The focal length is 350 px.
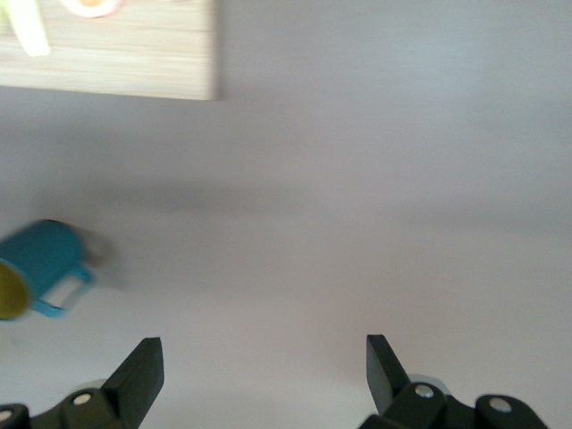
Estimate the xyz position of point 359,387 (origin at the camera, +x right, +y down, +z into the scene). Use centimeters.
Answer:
(10.4, 25.0, 50.1)

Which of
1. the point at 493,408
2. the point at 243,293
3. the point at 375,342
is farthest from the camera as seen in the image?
the point at 243,293

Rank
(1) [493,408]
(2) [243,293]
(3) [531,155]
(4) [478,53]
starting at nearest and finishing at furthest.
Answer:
(1) [493,408]
(4) [478,53]
(3) [531,155]
(2) [243,293]

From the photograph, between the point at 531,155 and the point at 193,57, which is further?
the point at 531,155

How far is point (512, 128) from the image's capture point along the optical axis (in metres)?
0.358

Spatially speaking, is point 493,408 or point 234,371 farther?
point 234,371

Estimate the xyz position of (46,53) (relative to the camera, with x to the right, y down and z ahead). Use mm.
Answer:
(-241, -162, 341)

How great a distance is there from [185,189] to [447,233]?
0.311 metres

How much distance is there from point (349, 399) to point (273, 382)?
0.116 meters

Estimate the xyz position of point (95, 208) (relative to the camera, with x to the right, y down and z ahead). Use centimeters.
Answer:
(-23.1, -0.9, 41.2)

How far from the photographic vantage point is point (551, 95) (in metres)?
0.344

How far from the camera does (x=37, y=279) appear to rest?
1.146 feet

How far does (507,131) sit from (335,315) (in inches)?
11.54

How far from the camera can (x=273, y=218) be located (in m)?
0.409

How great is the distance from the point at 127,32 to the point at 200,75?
0.256 feet

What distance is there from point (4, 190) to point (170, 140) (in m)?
0.215

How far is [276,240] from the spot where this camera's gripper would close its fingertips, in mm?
258

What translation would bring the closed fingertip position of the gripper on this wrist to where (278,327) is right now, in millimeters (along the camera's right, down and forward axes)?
(-3, 92, 304)

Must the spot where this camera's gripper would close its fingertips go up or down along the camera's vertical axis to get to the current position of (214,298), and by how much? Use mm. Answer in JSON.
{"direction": "down", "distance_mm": 49}

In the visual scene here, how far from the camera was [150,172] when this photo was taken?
395mm

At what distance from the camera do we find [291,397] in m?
0.515

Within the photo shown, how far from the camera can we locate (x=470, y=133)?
362 mm

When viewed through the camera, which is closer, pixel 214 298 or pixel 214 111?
pixel 214 111

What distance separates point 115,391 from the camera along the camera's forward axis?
11.3cm

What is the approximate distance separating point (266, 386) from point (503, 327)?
1.108 feet

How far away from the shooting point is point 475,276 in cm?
42.5

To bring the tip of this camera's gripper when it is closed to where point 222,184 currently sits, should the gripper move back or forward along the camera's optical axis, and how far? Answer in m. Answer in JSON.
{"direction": "forward", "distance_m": 0.233}
